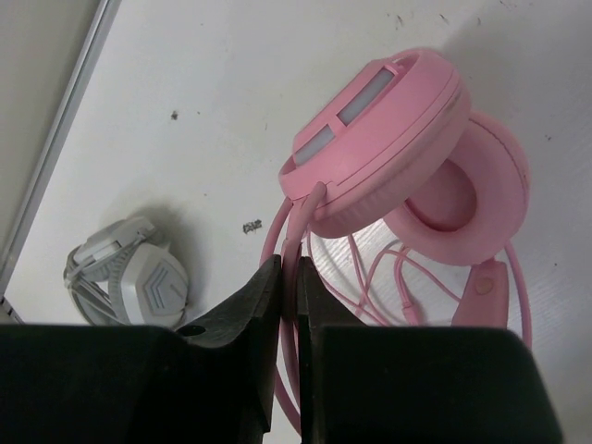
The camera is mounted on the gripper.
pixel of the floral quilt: Floral quilt not found.
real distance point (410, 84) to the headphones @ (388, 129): 19 millimetres.
